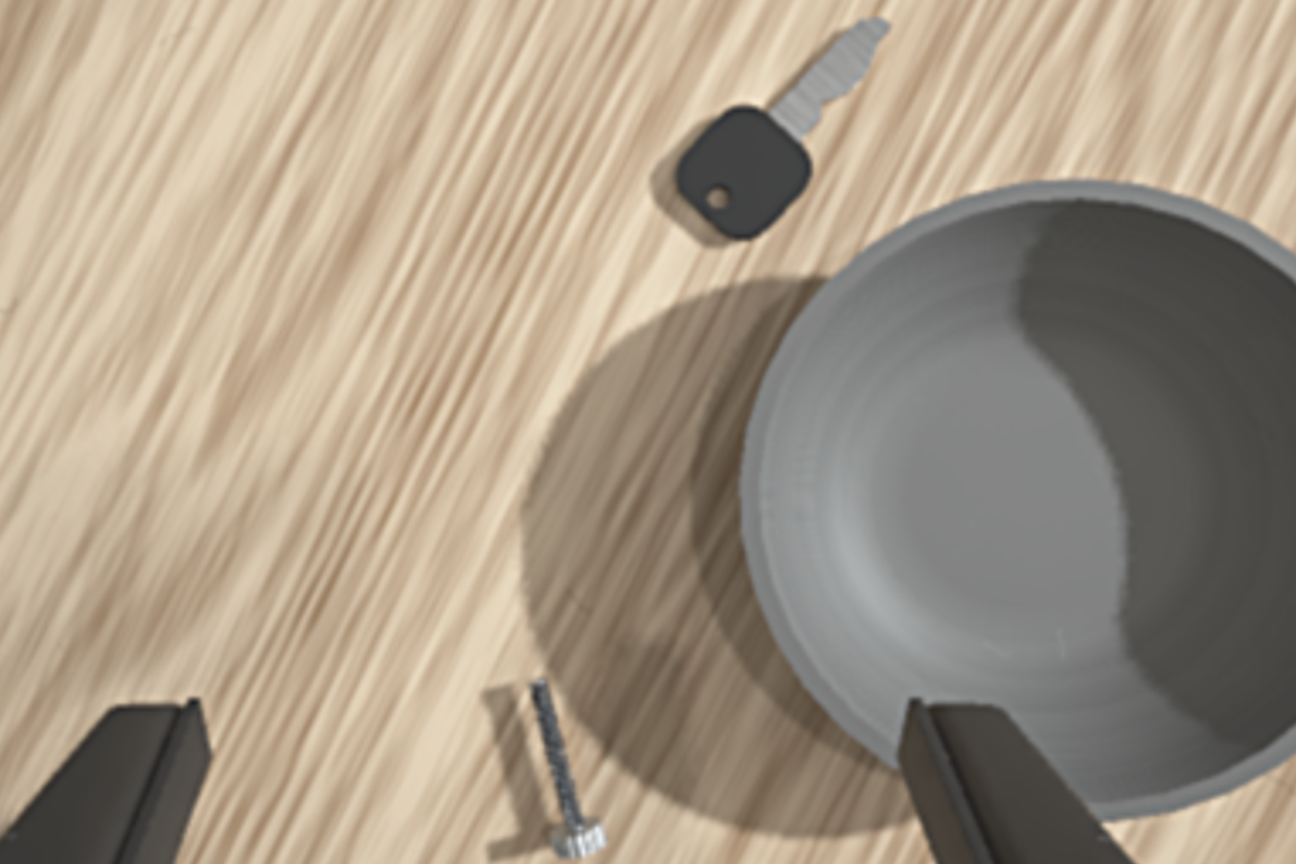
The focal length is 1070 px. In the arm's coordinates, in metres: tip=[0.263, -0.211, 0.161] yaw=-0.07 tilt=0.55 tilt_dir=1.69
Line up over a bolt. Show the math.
Bolt: at (566, 794)
Where the gripper would land: (612, 593)
Gap right in the image ≈ -0.008 m
Gap up in the image ≈ -0.034 m
Image right, in the arm's axes = (cos(yaw), sin(yaw)) = (cos(-0.07), sin(-0.07)) = (0.998, -0.070)
Image up, in the arm's axes = (-sin(yaw), cos(yaw)) = (0.070, 0.998)
Move = gap right * image right + gap up * image up = -0.008 * (0.998, -0.070) + (-0.034) * (0.070, 0.998) = (-0.010, -0.033) m
New position = tip + move = (0.263, -0.211) + (-0.010, -0.033) = (0.253, -0.244) m
Length of the move = sqrt((-0.010)^2 + (-0.033)^2) = 0.034 m
Lined up already (within 0.02 m)? 0.034 >= 0.02, so no
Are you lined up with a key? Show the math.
Key: at (770, 144)
Where the gripper would land: (612, 593)
Gap right in the image ≈ 0.029 m
Gap up in the image ≈ 0.079 m
Image right, in the arm's axes = (cos(yaw), sin(yaw)) = (cos(-0.07), sin(-0.07)) = (0.998, -0.070)
Image up, in the arm's axes = (-sin(yaw), cos(yaw)) = (0.070, 0.998)
Move = gap right * image right + gap up * image up = 0.029 * (0.998, -0.070) + 0.079 * (0.070, 0.998) = (0.034, 0.077) m
New position = tip + move = (0.263, -0.211) + (0.034, 0.077) = (0.297, -0.134) m
Length of the move = sqrt(0.034^2 + 0.077^2) = 0.084 m
Lined up (within 0.02 m)? 0.084 >= 0.02, so no
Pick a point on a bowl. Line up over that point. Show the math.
Bowl: at (1086, 488)
Where the gripper would land: (612, 593)
Gap right in the image ≈ 0.079 m
Gap up in the image ≈ 0.020 m
Image right, in the arm's axes = (cos(yaw), sin(yaw)) = (cos(-0.07), sin(-0.07)) = (0.998, -0.070)
Image up, in the arm's axes = (-sin(yaw), cos(yaw)) = (0.070, 0.998)
Move = gap right * image right + gap up * image up = 0.079 * (0.998, -0.070) + 0.020 * (0.070, 0.998) = (0.080, 0.014) m
New position = tip + move = (0.263, -0.211) + (0.080, 0.014) = (0.343, -0.197) m
Length of the move = sqrt(0.080^2 + 0.014^2) = 0.081 m
Lined up already (within 0.02 m)? 0.081 >= 0.02, so no
